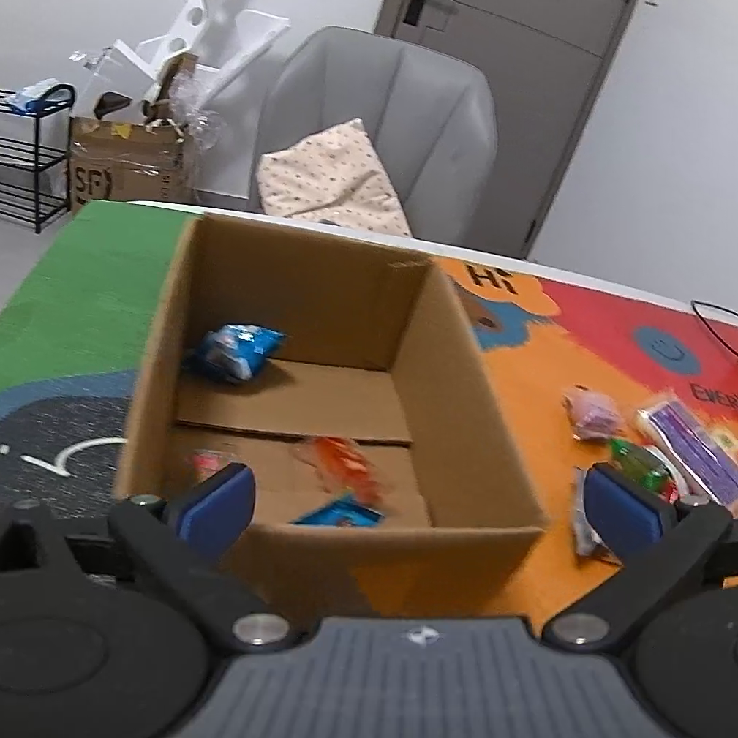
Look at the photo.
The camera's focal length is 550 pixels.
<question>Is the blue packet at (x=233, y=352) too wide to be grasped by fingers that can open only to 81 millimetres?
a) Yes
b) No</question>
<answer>b</answer>
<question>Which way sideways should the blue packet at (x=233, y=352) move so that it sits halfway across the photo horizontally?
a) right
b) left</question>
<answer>a</answer>
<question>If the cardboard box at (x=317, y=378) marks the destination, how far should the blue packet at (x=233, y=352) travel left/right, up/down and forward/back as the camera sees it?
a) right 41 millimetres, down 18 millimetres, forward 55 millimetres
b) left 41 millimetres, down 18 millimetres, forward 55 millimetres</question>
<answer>a</answer>
